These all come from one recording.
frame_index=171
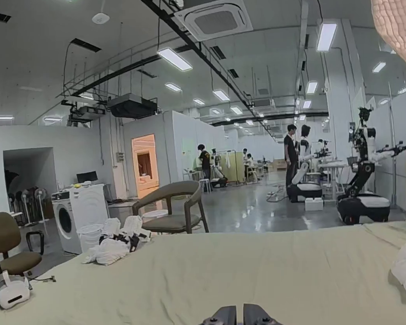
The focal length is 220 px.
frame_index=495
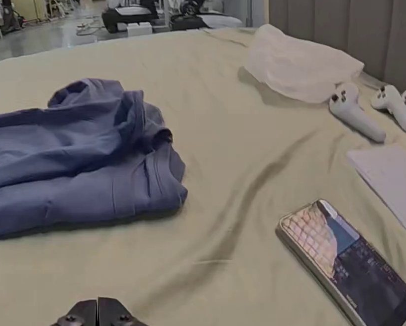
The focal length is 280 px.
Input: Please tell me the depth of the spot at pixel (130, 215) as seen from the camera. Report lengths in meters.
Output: The camera is 0.26 m from the spot at pixel (130, 215).
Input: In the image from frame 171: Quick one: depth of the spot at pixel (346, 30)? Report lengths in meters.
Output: Roughly 5.09 m from the viewpoint.
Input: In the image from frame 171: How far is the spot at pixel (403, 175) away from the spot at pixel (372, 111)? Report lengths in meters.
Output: Close to 1.61 m.
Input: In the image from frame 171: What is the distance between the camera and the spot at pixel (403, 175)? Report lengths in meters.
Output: It's roughly 2.35 m from the lens.
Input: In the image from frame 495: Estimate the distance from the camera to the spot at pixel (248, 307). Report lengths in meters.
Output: Depth: 0.20 m.
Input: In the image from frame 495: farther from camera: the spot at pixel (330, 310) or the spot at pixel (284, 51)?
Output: The spot at pixel (284, 51), by depth.
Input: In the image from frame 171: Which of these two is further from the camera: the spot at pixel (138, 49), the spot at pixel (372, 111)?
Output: That would be the spot at pixel (138, 49).
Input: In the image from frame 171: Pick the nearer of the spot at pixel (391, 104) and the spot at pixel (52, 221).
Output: That would be the spot at pixel (391, 104).
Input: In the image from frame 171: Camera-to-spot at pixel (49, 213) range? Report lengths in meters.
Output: Looks like 6.33 m.
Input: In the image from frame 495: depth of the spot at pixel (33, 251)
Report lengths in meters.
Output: Roughly 0.21 m from the viewpoint.
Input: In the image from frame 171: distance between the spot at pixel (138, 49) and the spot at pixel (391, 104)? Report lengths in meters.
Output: 7.05 m or so.
